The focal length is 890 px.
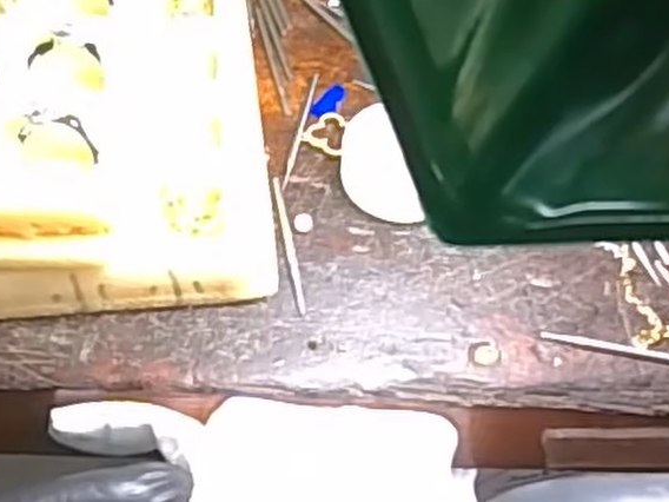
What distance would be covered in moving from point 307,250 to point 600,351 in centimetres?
7.6

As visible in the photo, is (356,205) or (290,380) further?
(356,205)

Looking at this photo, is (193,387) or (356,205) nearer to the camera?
(193,387)

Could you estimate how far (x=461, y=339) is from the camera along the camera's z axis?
0.22 m

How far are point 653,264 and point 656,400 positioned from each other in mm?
37

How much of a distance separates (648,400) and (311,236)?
92 mm

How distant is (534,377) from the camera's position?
21.4 cm

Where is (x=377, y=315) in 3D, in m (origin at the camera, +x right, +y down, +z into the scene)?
(0.011, 0.016, 0.221)

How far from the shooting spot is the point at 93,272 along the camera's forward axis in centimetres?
20.6

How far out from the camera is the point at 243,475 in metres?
0.21

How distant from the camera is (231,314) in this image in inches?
8.60

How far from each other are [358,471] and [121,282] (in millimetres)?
73

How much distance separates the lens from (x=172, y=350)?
8.32 inches

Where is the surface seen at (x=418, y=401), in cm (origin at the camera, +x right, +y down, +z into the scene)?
(2.0, 3.5, 21.1)

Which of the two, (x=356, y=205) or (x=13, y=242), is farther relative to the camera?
(x=356, y=205)

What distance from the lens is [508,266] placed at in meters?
0.23

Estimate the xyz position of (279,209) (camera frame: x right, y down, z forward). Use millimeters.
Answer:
(-14, -11, 233)

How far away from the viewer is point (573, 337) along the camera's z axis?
8.67 inches

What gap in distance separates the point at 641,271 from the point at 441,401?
0.212ft

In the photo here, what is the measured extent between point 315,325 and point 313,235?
2.7cm

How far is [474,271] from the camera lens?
22.9 centimetres
